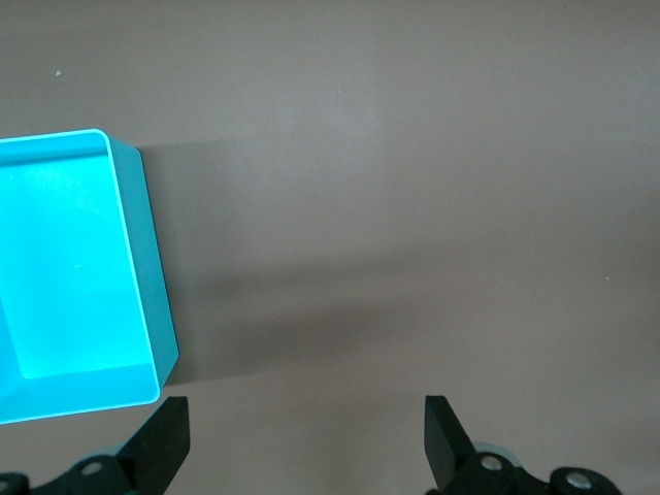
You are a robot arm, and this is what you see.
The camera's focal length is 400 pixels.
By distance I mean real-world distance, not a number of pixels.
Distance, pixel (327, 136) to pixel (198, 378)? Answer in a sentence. It's about 38.6 centimetres.
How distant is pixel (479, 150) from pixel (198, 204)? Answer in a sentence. I'd say 38.0 centimetres.
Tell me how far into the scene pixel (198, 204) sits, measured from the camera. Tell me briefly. 52.6 centimetres, roughly.
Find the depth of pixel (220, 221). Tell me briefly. About 53.2 centimetres.
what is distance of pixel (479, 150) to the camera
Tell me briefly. Estimated at 53.3 centimetres.
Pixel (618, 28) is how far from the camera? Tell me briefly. About 51.2 centimetres from the camera.
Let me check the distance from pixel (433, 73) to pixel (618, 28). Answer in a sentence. My estimate is 24.6 centimetres.
